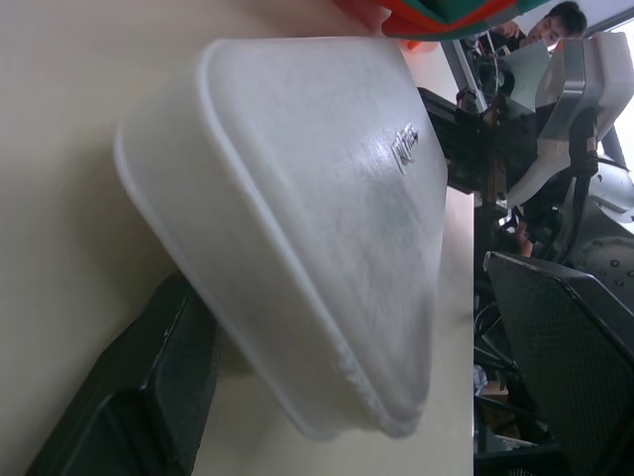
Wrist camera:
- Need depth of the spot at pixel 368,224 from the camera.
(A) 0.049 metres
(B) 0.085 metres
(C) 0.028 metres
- (B) 0.085 metres
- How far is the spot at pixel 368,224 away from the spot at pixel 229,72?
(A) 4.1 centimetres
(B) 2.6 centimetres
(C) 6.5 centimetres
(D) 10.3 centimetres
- (A) 4.1 centimetres
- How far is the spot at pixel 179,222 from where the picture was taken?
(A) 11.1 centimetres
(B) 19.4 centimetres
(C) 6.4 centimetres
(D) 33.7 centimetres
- (C) 6.4 centimetres
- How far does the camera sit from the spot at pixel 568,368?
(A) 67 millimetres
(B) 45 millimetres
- (A) 67 millimetres
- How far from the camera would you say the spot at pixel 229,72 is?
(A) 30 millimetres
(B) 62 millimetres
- (B) 62 millimetres
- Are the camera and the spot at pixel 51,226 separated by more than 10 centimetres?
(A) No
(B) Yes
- (A) No
